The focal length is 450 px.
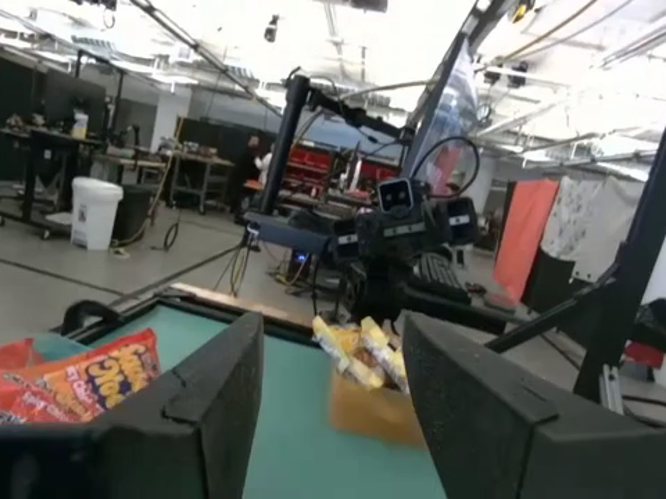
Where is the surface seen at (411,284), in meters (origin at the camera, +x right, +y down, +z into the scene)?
(0.194, 0.089, 1.152)

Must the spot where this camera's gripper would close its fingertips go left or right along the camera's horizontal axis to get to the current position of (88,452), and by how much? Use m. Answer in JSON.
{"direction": "left", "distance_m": 0.019}

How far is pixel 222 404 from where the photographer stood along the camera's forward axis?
68mm

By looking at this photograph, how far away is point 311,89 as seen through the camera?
1250mm

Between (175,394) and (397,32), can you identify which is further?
(397,32)

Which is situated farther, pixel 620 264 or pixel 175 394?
pixel 620 264

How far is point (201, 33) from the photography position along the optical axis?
5.64 meters

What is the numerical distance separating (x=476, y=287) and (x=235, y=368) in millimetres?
1275

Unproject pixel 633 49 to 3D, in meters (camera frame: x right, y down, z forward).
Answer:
(2.653, -1.779, 4.219)

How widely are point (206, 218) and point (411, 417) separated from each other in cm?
597.3

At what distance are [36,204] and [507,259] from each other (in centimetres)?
513.4

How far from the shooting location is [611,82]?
491.0 centimetres

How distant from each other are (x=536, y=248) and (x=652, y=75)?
197.8 cm

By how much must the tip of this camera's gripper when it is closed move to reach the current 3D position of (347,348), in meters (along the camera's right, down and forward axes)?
(0.016, 0.100, 0.440)

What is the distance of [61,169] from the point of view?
14.435ft

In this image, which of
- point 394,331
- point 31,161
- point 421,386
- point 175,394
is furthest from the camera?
point 31,161

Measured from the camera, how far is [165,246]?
4631 mm

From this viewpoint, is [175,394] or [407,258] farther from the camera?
[407,258]

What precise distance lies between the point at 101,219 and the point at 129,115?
7.771 ft

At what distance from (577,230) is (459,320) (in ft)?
12.32

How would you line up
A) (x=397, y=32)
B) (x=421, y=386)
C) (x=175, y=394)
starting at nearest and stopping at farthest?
1. (x=175, y=394)
2. (x=421, y=386)
3. (x=397, y=32)

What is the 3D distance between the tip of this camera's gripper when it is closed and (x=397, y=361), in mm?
454

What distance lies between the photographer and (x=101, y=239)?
4.00 meters

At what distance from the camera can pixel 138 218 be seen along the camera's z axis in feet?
14.49

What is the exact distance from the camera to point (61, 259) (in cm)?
348.9

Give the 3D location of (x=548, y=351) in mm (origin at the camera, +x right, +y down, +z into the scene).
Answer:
(1781, 848, 3871)

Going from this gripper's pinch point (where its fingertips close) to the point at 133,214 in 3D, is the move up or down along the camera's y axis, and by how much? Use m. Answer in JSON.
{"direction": "up", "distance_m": 0.373}
